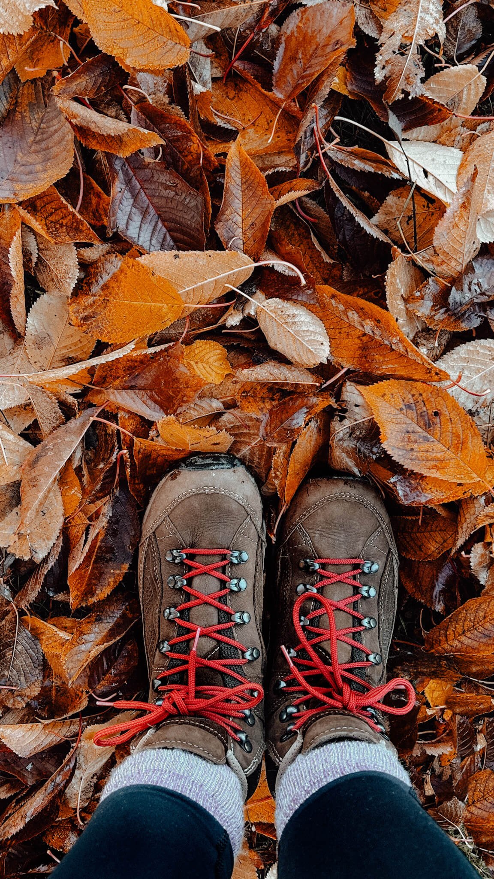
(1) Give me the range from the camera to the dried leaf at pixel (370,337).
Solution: Roughly 0.537 metres.
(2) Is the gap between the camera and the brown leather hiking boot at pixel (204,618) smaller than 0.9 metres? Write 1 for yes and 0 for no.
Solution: 1
